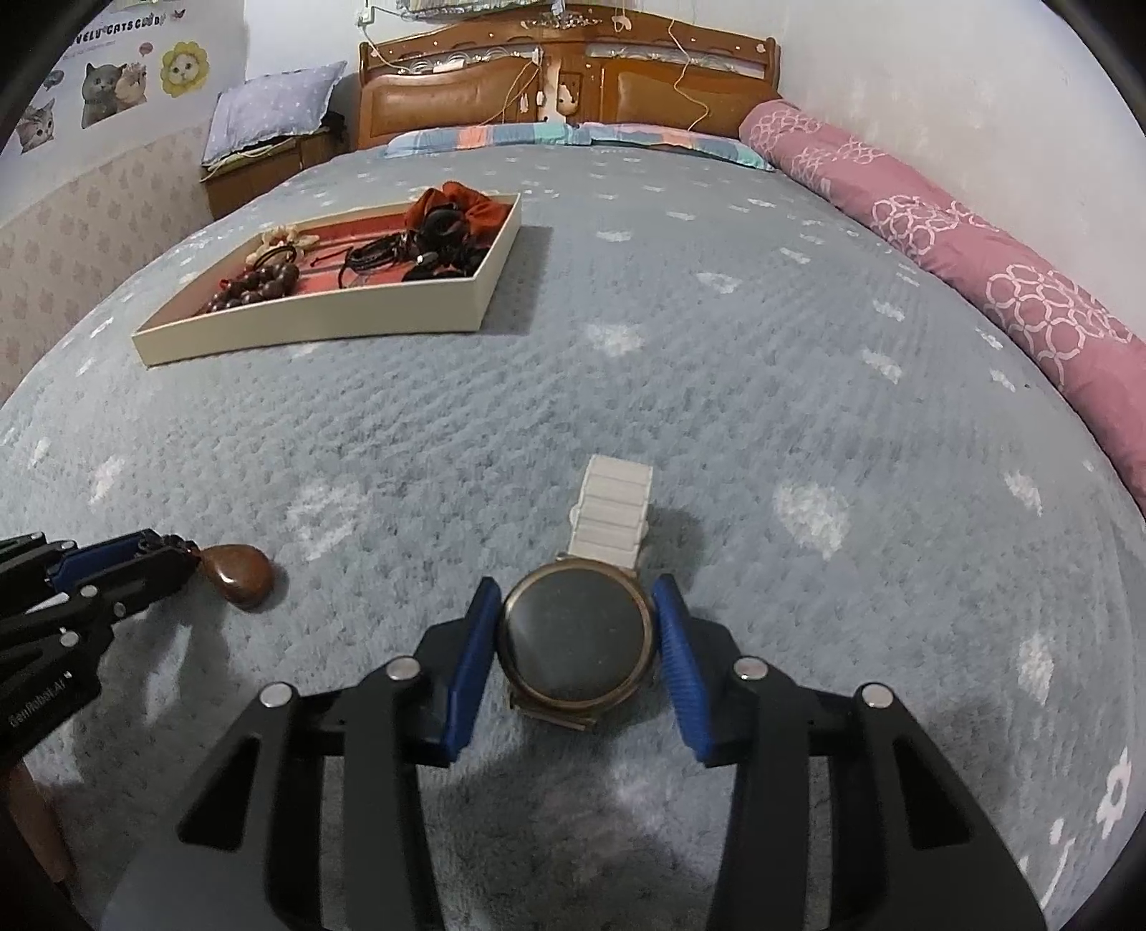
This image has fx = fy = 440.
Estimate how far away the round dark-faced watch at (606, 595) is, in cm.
11.3
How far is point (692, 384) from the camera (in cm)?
21.8
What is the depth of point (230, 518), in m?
0.15
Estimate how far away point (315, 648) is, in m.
0.12
